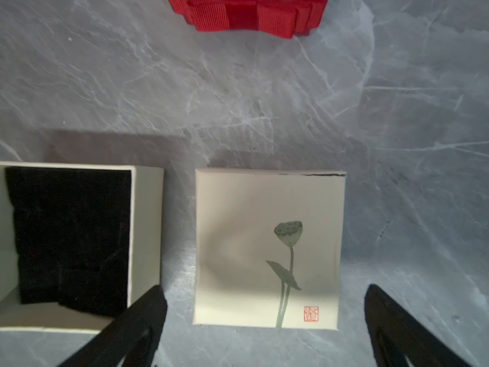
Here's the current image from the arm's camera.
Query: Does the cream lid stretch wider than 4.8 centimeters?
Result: yes
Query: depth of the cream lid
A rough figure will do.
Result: roughly 12 centimeters
